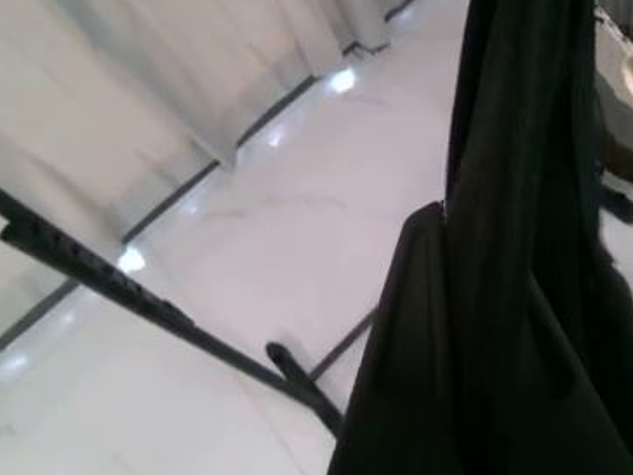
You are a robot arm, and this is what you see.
Q: Estimate depth: point 59,369.
A: 1.49 m
Q: Relative to the camera, is point 613,129 farther off than point 65,244? Yes or no?
A: Yes
Q: Point 296,474 is how far from the camera?
A: 1.10 m
Q: In this picture, how far from the camera is point 138,420?
A: 1.32 m
Q: How long would a straight line from point 232,411 to point 296,474 be?
A: 0.21 m
Q: how far away is point 232,411 from the camera in this shot
A: 1.23 m
Q: Find out if point 68,472 is farther than 3 m from the camera
Yes or no?
A: No
Q: what is distance between point 613,129 and point 68,472
A: 1.34 m
